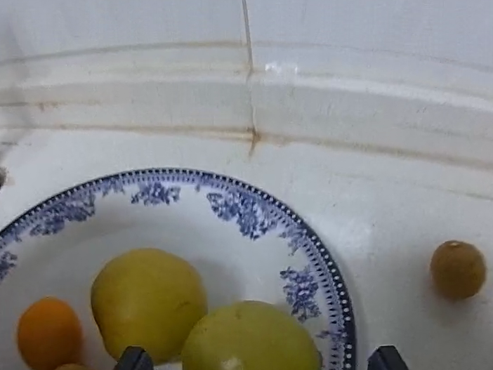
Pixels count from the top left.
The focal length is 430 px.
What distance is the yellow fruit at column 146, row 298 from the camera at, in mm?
158 mm.

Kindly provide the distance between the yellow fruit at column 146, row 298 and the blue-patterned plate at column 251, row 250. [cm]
They're about 7.0 cm apart.

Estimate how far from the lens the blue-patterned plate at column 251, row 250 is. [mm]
Looks like 213 mm.

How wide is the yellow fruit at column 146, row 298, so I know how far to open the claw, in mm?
roughly 45 mm

